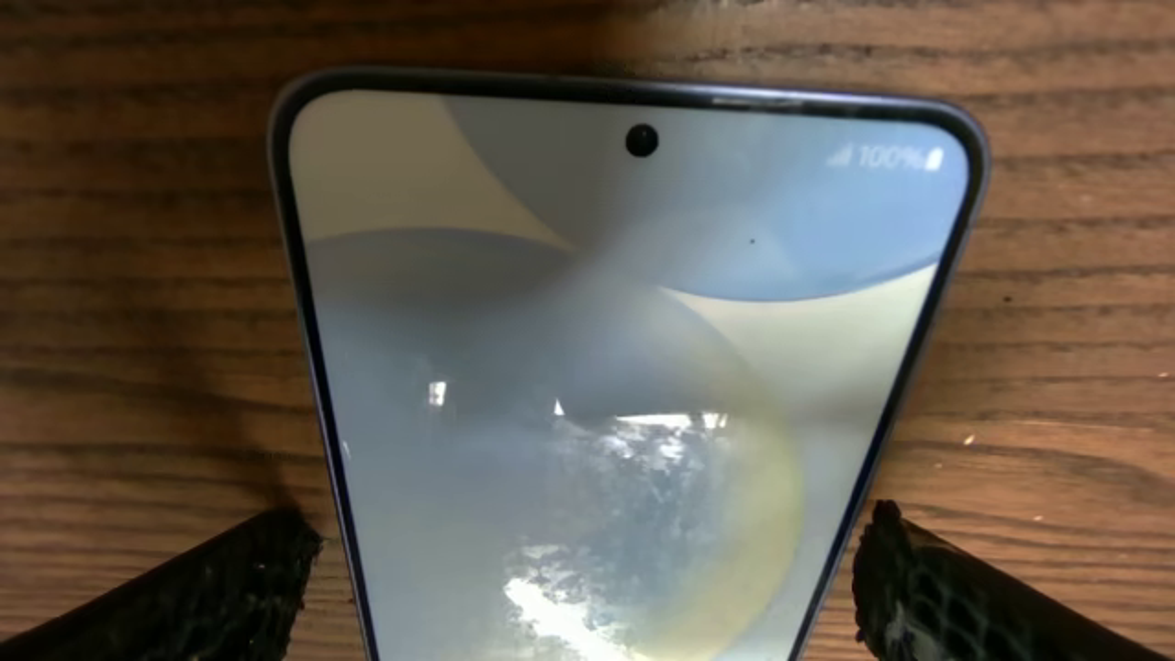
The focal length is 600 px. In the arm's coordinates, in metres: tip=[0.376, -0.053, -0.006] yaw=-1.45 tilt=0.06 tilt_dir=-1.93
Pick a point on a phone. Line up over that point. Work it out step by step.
Phone: pixel (621, 267)
Spot straight below the gripper: (583, 542)
Offset right in the image: about 0.004 m
Offset up in the image: about 0.048 m
Image right, in the arm's axes = (cos(yaw), sin(yaw)) = (cos(-1.45), sin(-1.45)) = (0.121, -0.993)
Image up, in the arm's axes = (-sin(yaw), cos(yaw)) = (0.993, 0.121)
Move = offset right * image right + offset up * image up = 0.004 * (0.121, -0.993) + 0.048 * (0.993, 0.121) = (0.048, 0.002) m
Goal = tip + move = (0.376, -0.053) + (0.048, 0.002) = (0.424, -0.051) m
Length of the move = sqrt(0.048^2 + 0.002^2) = 0.048 m
Already lined up (within 0.02 m)? 0.048 >= 0.02, so no
